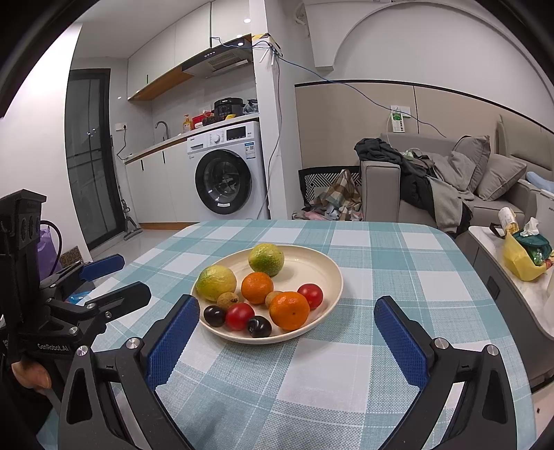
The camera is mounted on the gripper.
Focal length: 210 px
- I'm about to grab the orange at [289, 308]. How wide is it?
1. 40 mm
2. 59 mm
- 1
- How much distance separates the camera from the orange at [289, 308]?
1. 127 mm
2. 199 mm
- 2
- Measure how far the washing machine at [225, 160] and the dark purple round fruit at [258, 325] are from each other.
1. 6158 mm
2. 1353 mm
3. 634 mm
4. 2886 mm
- 2
- If you measured from the camera, would the cream plate or the washing machine be closer?
1. the cream plate
2. the washing machine
- 1
- How much distance lies between the orange at [289, 308] and the cream plate at [304, 266], point to point?
1. 259 mm
2. 127 mm
3. 529 mm
- 2
